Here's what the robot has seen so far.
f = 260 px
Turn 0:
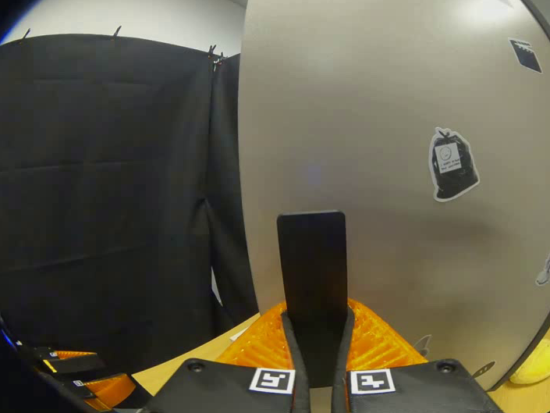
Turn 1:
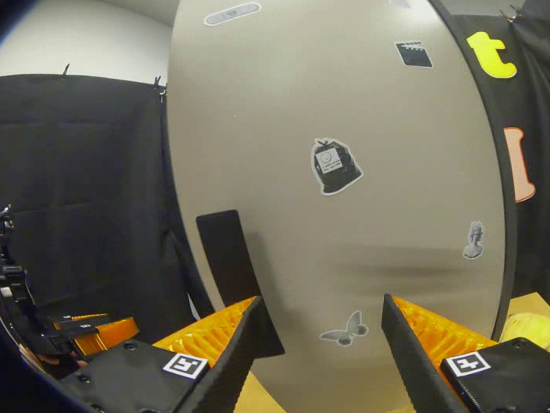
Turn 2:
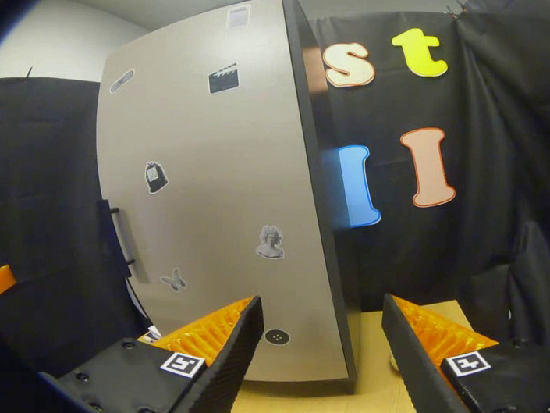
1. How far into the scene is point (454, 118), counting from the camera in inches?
26.1 in.
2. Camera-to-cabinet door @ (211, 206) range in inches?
13.5 in.
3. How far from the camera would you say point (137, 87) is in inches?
13.3 in.
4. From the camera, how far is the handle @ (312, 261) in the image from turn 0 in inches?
4.2 in.
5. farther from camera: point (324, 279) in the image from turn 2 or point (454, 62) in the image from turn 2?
Point (454, 62) in the image from turn 2.
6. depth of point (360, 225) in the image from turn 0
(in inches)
5.3 in.
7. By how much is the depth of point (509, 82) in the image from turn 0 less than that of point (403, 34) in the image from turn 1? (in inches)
4.6 in.
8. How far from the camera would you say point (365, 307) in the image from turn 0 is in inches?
4.5 in.
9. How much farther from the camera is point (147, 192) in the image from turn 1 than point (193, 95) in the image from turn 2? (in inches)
31.5 in.
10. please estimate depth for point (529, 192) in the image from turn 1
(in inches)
20.3 in.
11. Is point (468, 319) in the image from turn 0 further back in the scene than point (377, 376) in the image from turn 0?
Yep.
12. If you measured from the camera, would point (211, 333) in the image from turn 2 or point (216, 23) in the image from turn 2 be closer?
Point (211, 333) in the image from turn 2.
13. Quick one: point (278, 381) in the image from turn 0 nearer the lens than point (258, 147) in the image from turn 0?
Yep.
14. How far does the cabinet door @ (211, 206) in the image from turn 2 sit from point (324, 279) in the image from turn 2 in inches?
7.7 in.
